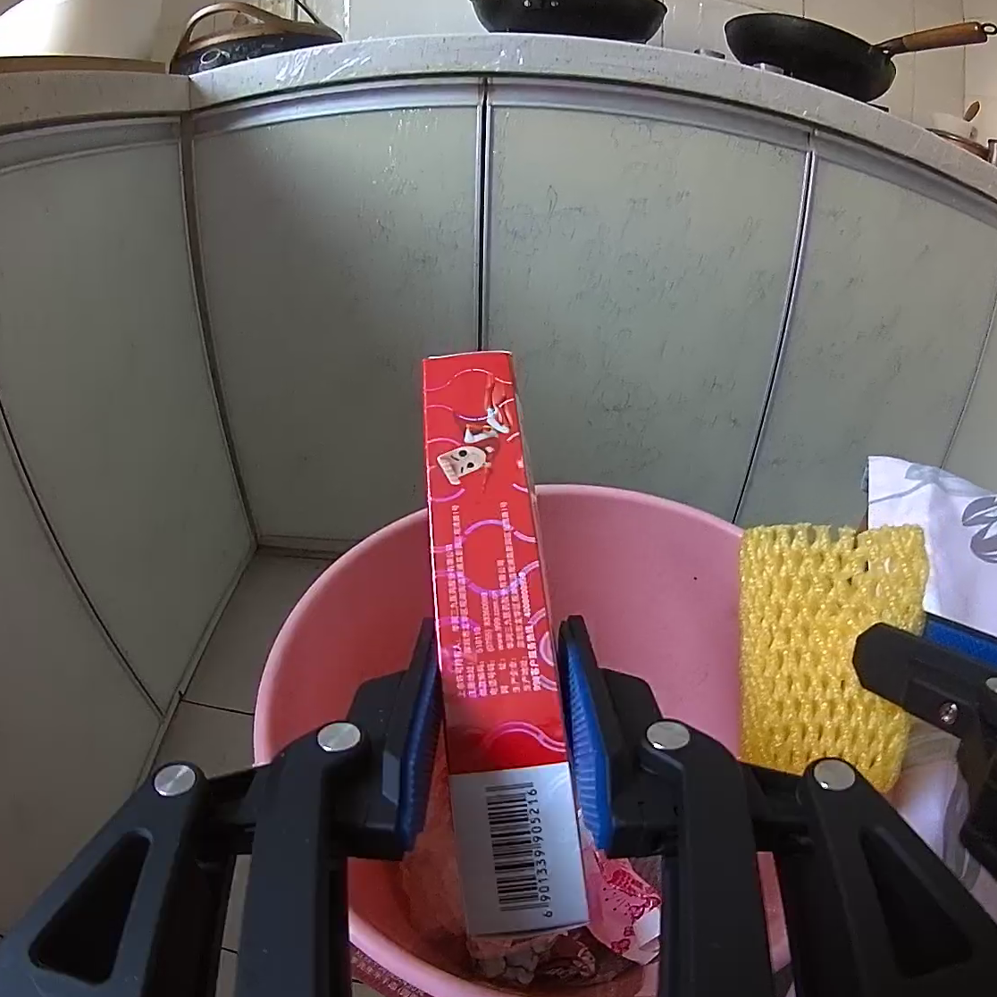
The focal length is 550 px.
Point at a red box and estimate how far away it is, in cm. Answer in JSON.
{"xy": [511, 795], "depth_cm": 9.2}
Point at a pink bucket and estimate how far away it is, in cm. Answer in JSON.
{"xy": [645, 569], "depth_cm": 26.6}
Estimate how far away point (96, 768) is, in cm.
41.5
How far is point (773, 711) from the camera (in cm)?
13.5
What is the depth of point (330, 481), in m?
0.792
